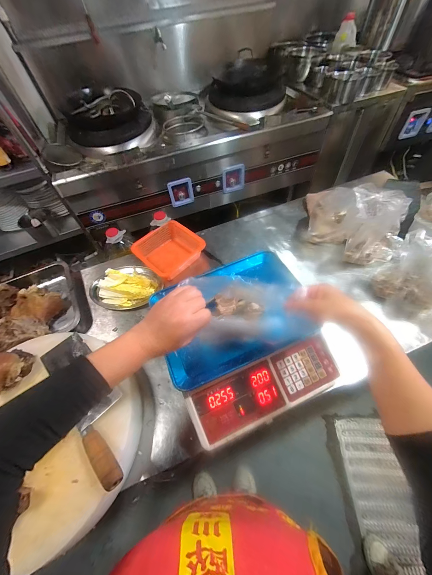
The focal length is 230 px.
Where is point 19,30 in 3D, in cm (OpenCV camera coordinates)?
(-117.4, -153.5, 136.2)

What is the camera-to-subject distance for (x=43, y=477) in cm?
37.3

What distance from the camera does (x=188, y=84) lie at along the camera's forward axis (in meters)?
1.911

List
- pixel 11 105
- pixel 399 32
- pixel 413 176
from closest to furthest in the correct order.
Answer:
pixel 11 105 < pixel 399 32 < pixel 413 176

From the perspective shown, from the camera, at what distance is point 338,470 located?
3.571 ft

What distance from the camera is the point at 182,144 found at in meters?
1.281

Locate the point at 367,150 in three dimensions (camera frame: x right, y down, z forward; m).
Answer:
(1.127, -1.017, 1.696)

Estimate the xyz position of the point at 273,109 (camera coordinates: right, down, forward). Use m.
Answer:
(0.372, -1.150, 1.475)

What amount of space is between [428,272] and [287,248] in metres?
0.362

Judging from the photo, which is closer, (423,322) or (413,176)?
(423,322)

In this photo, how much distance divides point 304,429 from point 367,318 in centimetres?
108.1

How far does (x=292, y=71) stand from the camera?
159.1cm

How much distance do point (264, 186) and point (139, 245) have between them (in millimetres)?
1346

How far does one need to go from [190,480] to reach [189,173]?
1.570m

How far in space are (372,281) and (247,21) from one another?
1943 mm

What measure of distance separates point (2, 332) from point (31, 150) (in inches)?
39.74

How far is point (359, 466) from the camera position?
3.473ft

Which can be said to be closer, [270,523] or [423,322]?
[270,523]

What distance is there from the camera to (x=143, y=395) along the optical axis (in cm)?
51.5

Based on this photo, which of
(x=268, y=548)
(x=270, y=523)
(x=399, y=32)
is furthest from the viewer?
(x=399, y=32)

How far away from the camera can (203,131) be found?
4.449 feet

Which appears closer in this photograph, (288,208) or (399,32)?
(288,208)

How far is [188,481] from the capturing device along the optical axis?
1.037 m
